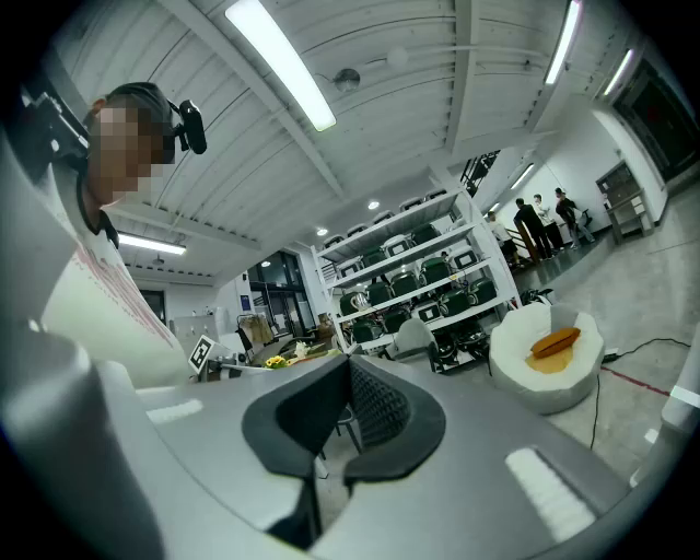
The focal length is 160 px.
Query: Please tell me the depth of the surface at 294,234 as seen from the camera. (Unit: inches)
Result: Depth: 109.7 inches.
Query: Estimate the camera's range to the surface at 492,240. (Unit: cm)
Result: The camera is 141.2 centimetres from the surface at 492,240.
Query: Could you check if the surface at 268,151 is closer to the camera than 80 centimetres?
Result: no
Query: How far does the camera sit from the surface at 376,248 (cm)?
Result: It's 197.9 centimetres away.
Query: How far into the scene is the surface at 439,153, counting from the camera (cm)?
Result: It's about 211.1 centimetres away.
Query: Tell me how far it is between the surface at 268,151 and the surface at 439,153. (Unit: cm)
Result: 249.0 centimetres
